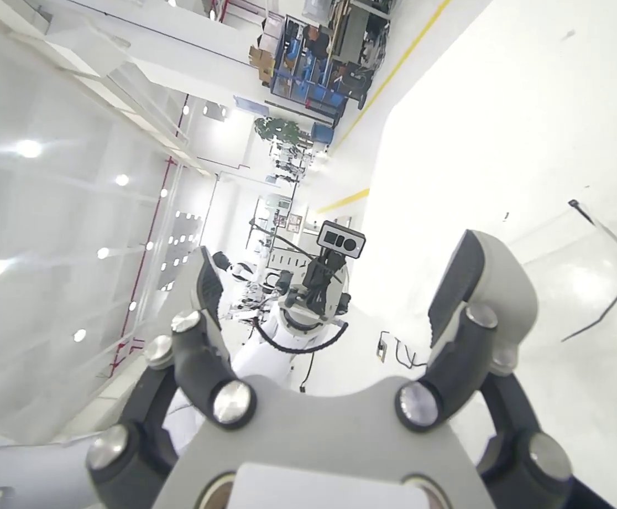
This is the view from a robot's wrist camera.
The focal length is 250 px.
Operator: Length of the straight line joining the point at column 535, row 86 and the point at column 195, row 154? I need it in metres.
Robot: About 7.248 m apart.
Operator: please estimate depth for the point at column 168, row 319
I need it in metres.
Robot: Maybe 0.091 m.
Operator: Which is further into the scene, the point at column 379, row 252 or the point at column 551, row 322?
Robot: the point at column 379, row 252
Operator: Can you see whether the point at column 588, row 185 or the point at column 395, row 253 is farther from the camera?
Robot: The point at column 395, row 253 is farther.
